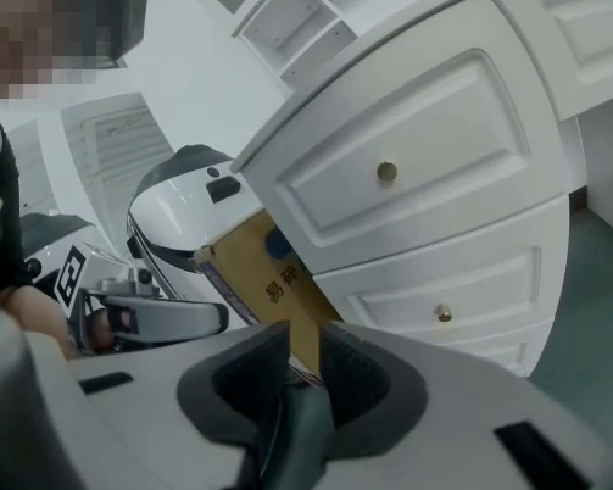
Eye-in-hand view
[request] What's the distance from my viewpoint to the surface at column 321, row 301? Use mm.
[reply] roughly 460 mm
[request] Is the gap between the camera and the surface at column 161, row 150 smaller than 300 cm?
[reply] yep
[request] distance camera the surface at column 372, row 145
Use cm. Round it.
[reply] roughly 17 cm
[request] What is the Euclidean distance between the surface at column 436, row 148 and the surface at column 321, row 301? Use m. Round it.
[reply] roughly 0.41 m
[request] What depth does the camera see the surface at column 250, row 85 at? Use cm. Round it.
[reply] roughly 66 cm
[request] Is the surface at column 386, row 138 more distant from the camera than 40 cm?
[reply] nope
